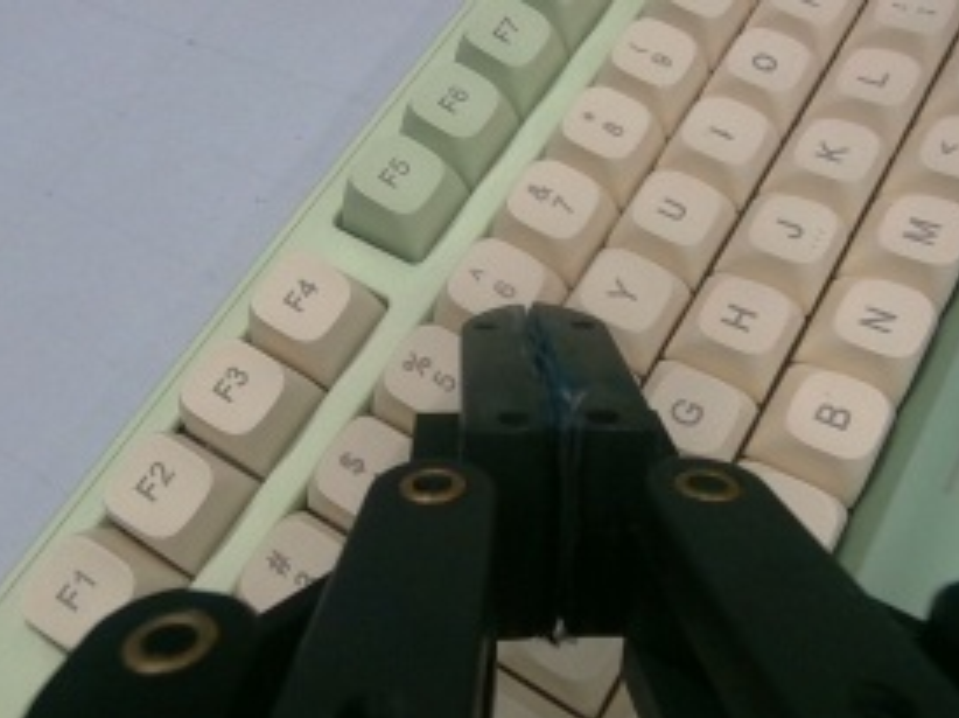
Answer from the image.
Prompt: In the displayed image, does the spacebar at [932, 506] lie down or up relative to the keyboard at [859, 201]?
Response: down

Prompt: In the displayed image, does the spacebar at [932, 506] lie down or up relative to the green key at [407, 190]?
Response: down

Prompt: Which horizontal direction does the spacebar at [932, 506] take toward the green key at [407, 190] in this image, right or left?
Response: left

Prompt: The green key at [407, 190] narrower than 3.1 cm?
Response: yes

